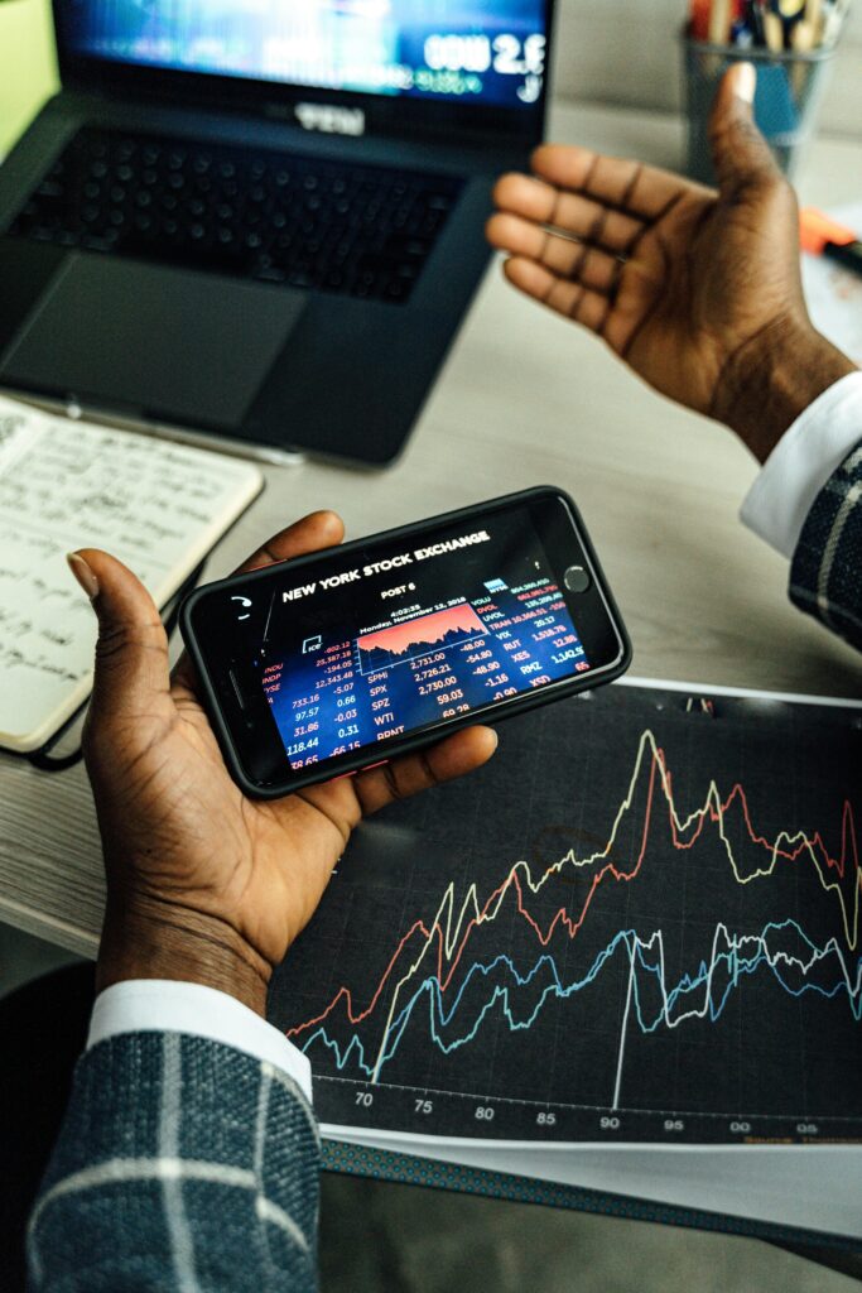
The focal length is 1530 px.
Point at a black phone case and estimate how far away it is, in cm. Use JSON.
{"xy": [451, 725], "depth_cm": 53.3}
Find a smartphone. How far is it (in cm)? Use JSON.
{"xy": [400, 639], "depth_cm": 54.2}
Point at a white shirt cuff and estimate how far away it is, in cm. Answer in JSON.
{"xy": [196, 1020], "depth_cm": 48.5}
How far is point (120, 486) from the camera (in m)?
0.631
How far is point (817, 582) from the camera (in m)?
0.574
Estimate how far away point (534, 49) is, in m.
0.685
